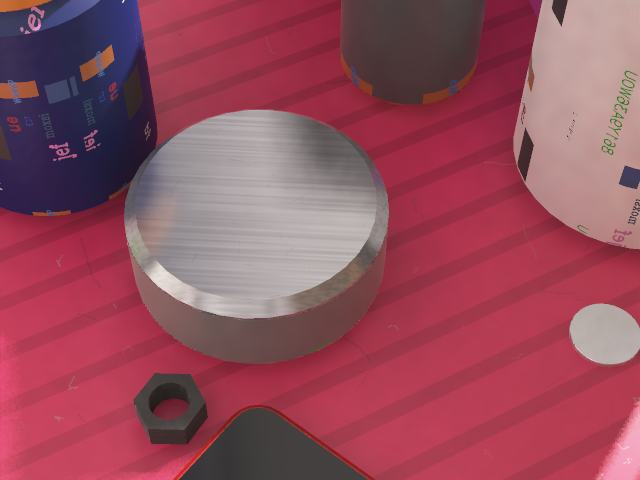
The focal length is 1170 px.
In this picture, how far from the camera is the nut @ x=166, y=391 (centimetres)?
Depth: 36.4 cm.
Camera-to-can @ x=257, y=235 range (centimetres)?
That's 36.3 cm.
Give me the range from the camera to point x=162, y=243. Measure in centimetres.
Roughly 36.1 cm.
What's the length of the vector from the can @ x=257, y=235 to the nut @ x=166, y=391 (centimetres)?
About 5.6 cm, straight-line.
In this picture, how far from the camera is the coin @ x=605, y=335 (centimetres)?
That's 38.1 cm.
